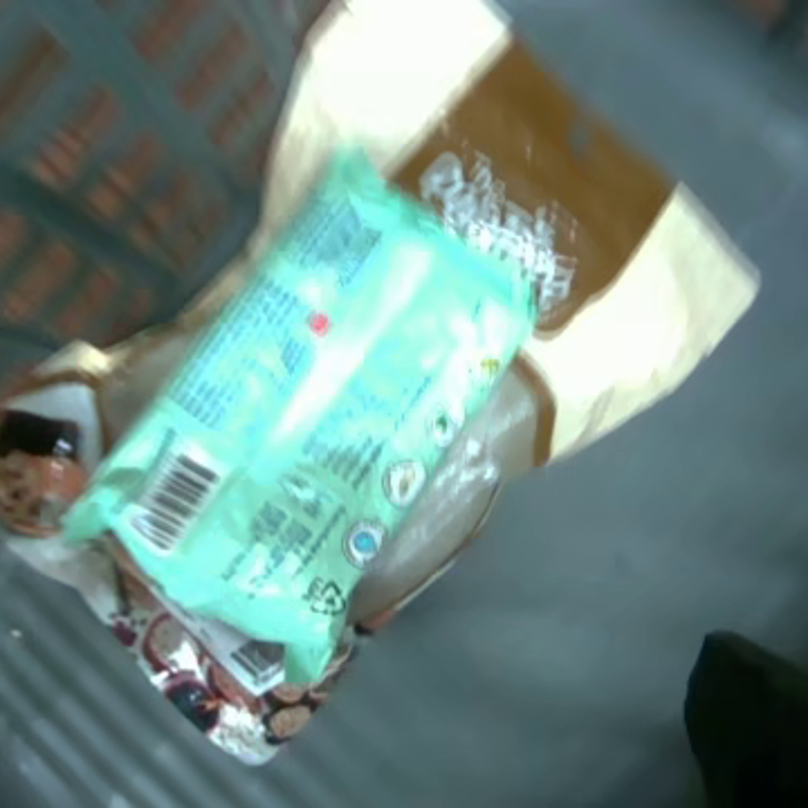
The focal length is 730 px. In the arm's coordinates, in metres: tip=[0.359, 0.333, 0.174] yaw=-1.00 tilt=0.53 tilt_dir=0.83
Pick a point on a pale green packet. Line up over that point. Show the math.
Pale green packet: pixel (261, 481)
Where the gripper would land: (379, 557)
Error right in the picture ≈ -0.029 m
Error up in the picture ≈ 0.019 m
Picture right, in the arm's axes = (cos(yaw), sin(yaw)) = (cos(-1.00), sin(-1.00)) = (0.540, -0.841)
Picture up, in the arm's axes = (-sin(yaw), cos(yaw)) = (0.841, 0.540)
Move = error right * picture right + error up * picture up = -0.029 * (0.540, -0.841) + 0.019 * (0.841, 0.540) = (0.000, 0.035) m
Target = tip + move = (0.359, 0.333) + (0.000, 0.035) = (0.359, 0.368) m
Length of the move = sqrt(0.000^2 + 0.035^2) = 0.035 m
Lined up before the move (within 0.02 m)? 0.035 >= 0.02, so no
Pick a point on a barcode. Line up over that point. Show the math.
Barcode: pixel (185, 483)
Where the gripper would land: (379, 557)
Error right in the picture ≈ -0.049 m
Error up in the picture ≈ 0.018 m
Picture right, in the arm's axes = (cos(yaw), sin(yaw)) = (cos(-1.00), sin(-1.00)) = (0.540, -0.841)
Picture up, in the arm's axes = (-sin(yaw), cos(yaw)) = (0.841, 0.540)
Move = error right * picture right + error up * picture up = -0.049 * (0.540, -0.841) + 0.018 * (0.841, 0.540) = (-0.011, 0.051) m
Target = tip + move = (0.359, 0.333) + (-0.011, 0.051) = (0.348, 0.384) m
Length of the move = sqrt((-0.011)^2 + 0.051^2) = 0.052 m
Lined up before the move (within 0.02 m)? 0.052 >= 0.02, so no
